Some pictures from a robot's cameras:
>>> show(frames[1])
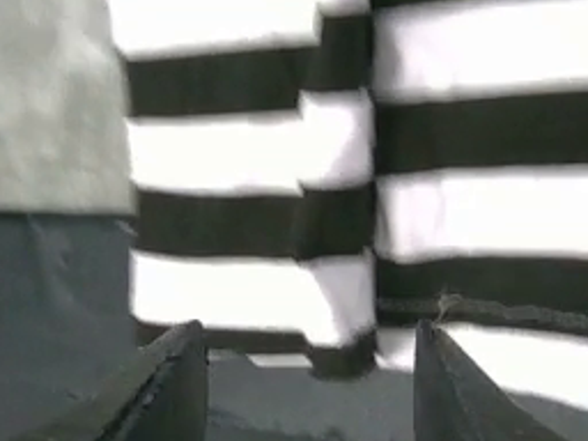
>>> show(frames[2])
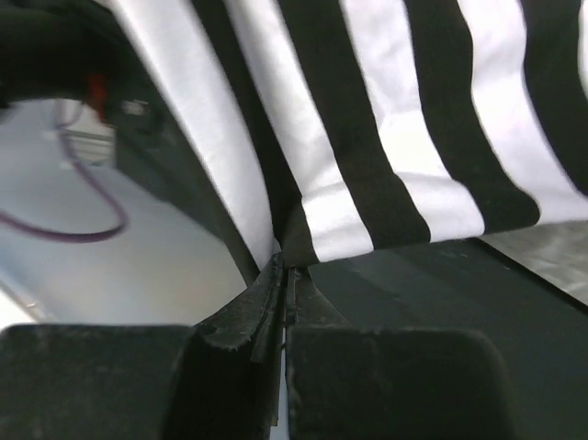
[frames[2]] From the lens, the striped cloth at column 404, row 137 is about 17.5 cm away.
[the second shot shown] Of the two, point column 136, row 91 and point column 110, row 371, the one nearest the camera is point column 110, row 371.
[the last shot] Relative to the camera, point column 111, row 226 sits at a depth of 38.7 cm.
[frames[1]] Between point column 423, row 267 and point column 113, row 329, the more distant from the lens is point column 113, row 329.
